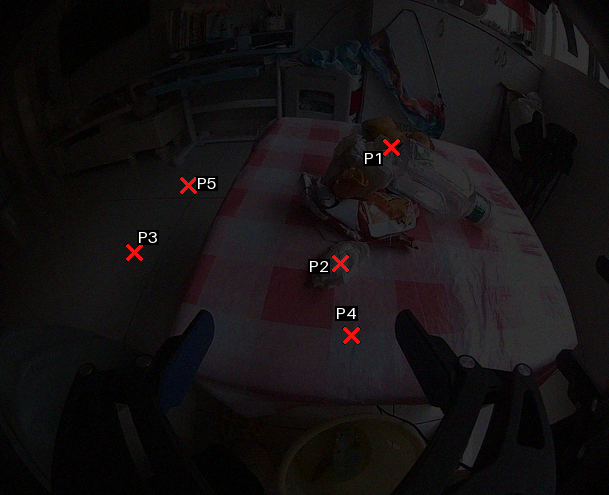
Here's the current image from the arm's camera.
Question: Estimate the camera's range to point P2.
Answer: 7.8 in

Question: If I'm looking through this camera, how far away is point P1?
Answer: 8.9 in

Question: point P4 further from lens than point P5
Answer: No

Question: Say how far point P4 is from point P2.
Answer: 2.4 in

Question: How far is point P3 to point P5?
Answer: 17.3 in

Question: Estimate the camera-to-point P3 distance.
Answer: 29.9 in

